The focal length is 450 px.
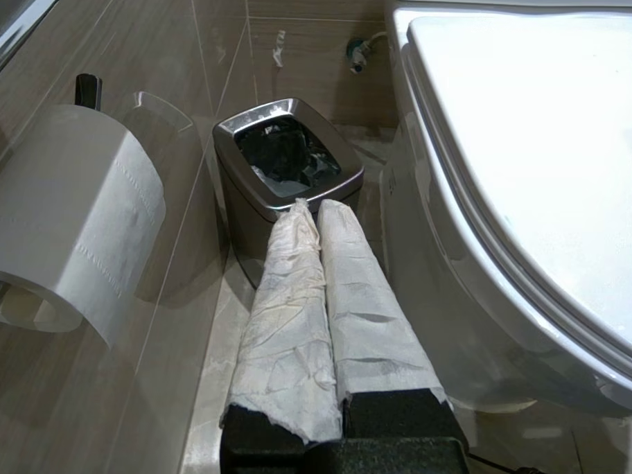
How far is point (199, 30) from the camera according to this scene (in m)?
0.607

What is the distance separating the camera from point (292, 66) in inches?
40.15

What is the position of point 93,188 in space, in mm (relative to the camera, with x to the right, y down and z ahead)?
(-107, -23, 205)

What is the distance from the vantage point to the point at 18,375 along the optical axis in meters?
0.272

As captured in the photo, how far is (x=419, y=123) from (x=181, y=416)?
0.508m

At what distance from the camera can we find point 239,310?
80.7 cm

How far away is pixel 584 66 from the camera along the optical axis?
546 mm

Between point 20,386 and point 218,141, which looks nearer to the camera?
point 20,386

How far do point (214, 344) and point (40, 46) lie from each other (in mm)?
572

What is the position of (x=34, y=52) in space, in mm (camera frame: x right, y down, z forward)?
(-179, -117, 267)

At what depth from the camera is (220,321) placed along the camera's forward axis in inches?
30.76

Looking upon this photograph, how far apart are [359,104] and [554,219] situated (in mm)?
769

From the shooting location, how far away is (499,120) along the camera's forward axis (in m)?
0.480

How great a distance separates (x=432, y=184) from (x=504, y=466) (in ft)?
1.459

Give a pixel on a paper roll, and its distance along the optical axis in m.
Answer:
(57, 217), 0.187 m

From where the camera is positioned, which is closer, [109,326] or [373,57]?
[109,326]

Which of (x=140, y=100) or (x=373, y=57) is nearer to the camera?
(x=140, y=100)

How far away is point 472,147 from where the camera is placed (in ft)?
1.493
